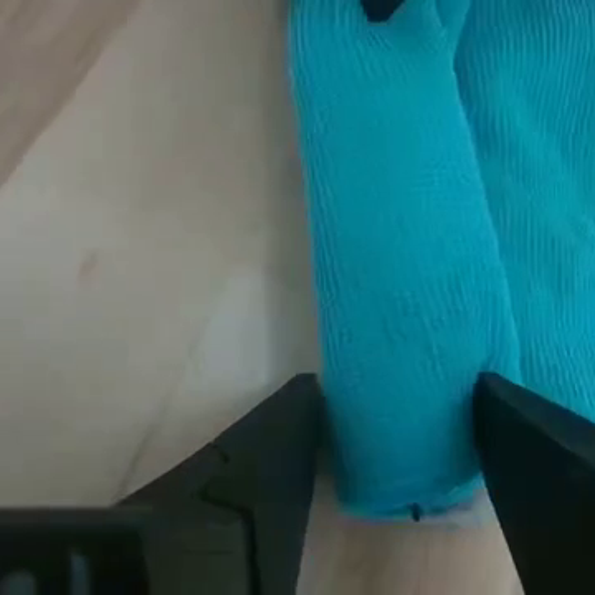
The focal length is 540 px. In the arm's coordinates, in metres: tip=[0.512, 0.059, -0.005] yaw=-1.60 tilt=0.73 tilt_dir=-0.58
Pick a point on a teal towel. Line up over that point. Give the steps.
Teal towel: at (415, 319)
Going straight down, the gripper lands at: (394, 391)
Offset right in the image ≈ 0.000 m
Offset up in the image ≈ 0.013 m
Image right, in the arm's axes = (cos(yaw), sin(yaw)) = (cos(-1.60), sin(-1.60)) = (-0.029, -1.000)
Image up, in the arm's axes = (-sin(yaw), cos(yaw)) = (1.000, -0.029)
Move = offset right × image right + offset up × image up = 0.000 × (-0.029, -1.000) + 0.013 × (1.000, -0.029) = (0.013, 0.000) m
New position = tip + move = (0.512, 0.059) + (0.013, 0.000) = (0.525, 0.059) m
Length of the move = √(0.013² + 0.000²) = 0.013 m
Already lined up (within 0.02 m)? 0.013 < 0.02, so yes
